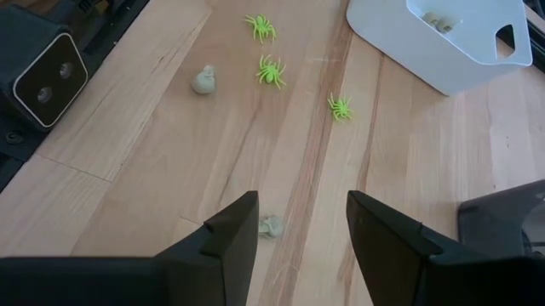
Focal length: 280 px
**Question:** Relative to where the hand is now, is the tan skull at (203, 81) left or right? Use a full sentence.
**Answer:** To grasp the tan skull at (203, 81), the jaws have to slide left.

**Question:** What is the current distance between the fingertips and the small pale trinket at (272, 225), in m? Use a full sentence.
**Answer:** Measured at the fingertips, my distance to the small pale trinket at (272, 225) is 0.103 m.

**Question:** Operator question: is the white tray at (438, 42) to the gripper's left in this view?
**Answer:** No

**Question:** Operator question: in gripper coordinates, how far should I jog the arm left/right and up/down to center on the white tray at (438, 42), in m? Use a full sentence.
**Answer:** To center the white tray at (438, 42) on the tool axis, the gripper moves 0.160 m right and 0.063 m up.

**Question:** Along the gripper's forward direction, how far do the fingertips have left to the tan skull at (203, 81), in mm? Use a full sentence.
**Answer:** The axial distance from the jaws to the tan skull at (203, 81) is 119 mm.

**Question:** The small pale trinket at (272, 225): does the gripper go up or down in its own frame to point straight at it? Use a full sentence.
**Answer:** In the gripper frame, the vertical direction toward the small pale trinket at (272, 225) is down.

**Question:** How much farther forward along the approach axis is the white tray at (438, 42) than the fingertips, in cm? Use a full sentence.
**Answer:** The approach-axis offset between the TCP and the white tray at (438, 42) is 21.6 cm.

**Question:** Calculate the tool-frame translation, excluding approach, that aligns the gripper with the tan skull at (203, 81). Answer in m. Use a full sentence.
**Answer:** In the tool frame, pointing the fingers straight at the tan skull at (203, 81) calls for a shift of 0.066 m left and 0.033 m up.

